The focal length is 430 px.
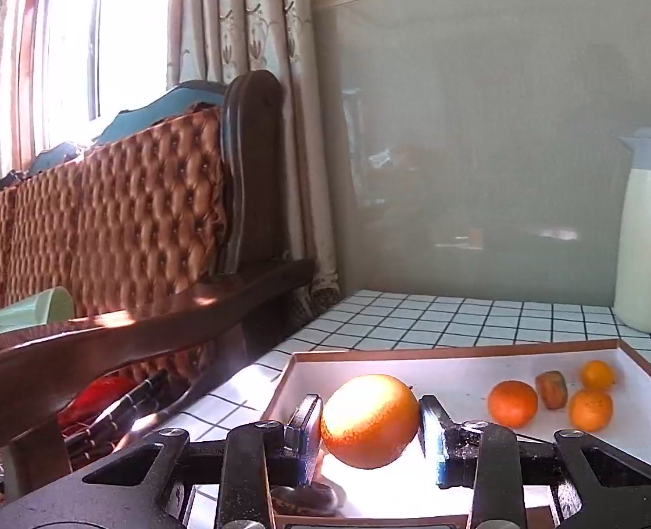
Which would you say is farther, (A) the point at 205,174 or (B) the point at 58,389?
(A) the point at 205,174

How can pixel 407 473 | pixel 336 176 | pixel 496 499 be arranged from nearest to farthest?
pixel 496 499 → pixel 407 473 → pixel 336 176

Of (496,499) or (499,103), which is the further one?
(499,103)

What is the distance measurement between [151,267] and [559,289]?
0.70 m

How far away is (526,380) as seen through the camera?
14.94 inches

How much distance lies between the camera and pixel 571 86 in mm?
563

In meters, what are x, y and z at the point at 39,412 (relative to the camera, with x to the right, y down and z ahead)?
(-0.266, 0.126, 0.318)

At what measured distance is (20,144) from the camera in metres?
1.52

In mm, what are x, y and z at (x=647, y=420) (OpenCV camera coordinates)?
(282, 133, 287)

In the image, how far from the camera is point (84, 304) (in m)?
0.85

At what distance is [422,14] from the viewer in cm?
65.3

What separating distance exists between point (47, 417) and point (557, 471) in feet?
1.35

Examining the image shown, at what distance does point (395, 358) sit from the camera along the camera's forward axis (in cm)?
40.1

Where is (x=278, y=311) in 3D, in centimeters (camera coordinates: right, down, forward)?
(-7.9, 7.8, 71.8)

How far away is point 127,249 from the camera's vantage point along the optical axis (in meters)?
0.78

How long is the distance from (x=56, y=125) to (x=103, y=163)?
41.88 inches

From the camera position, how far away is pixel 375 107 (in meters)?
0.73

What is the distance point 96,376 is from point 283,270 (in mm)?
365

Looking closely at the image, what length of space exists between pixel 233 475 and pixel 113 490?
25 mm

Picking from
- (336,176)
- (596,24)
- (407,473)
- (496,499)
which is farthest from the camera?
(336,176)

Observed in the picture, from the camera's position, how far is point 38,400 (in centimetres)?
31.8

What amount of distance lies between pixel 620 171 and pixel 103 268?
38.01 inches

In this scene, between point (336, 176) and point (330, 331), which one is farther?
point (336, 176)
